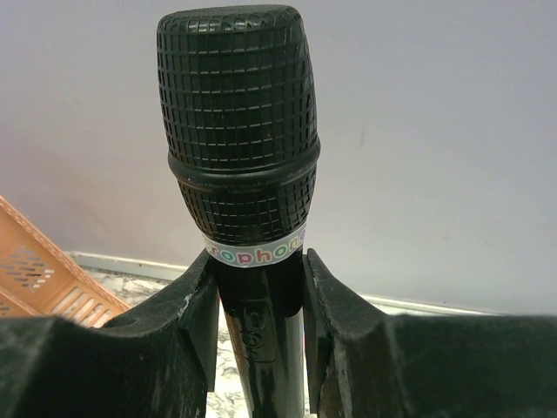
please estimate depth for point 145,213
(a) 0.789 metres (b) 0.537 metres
(b)

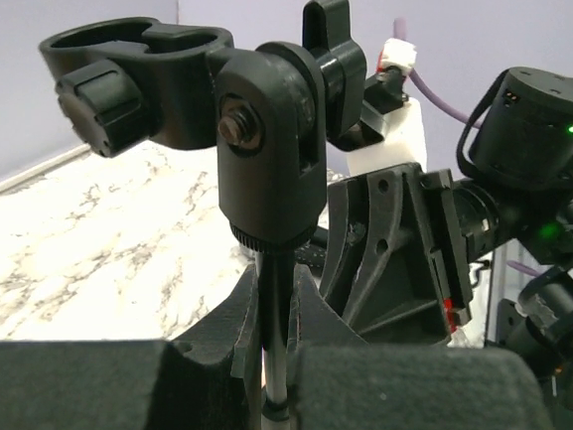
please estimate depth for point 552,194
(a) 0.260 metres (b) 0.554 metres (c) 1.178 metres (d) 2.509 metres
(a)

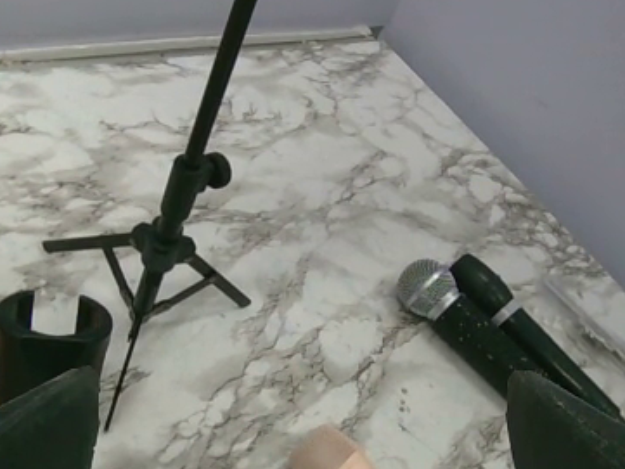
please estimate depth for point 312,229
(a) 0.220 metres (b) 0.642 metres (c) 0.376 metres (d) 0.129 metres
(b)

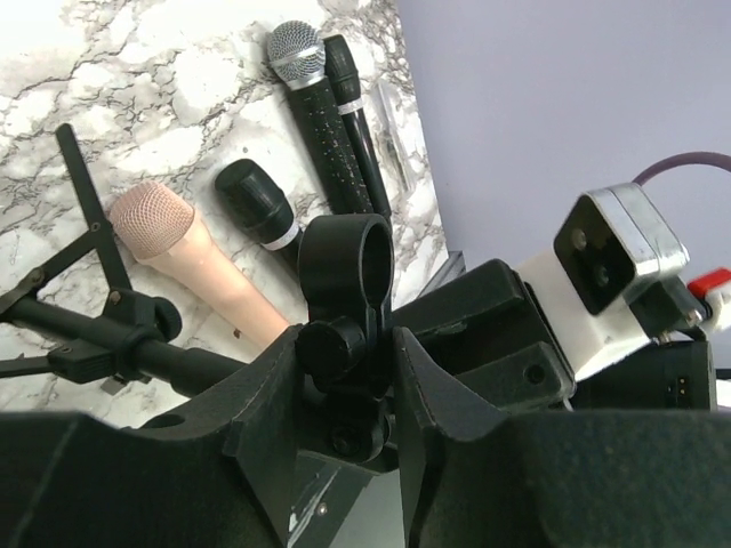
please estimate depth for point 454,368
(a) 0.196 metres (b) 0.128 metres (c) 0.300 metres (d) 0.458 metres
(a)

